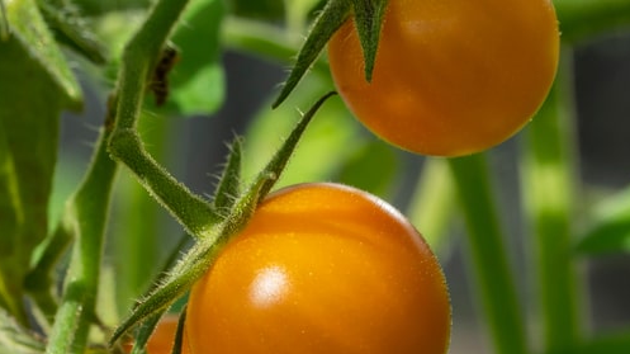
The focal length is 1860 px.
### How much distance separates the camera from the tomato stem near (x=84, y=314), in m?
About 0.208m from the camera.

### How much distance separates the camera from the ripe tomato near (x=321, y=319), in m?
About 0.188m from the camera.

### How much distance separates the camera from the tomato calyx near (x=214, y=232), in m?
About 0.193m from the camera.

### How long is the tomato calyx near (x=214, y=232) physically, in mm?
Roughly 34mm.

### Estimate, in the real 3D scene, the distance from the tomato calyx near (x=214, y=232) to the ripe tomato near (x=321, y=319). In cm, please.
Straight line: 1.5cm.

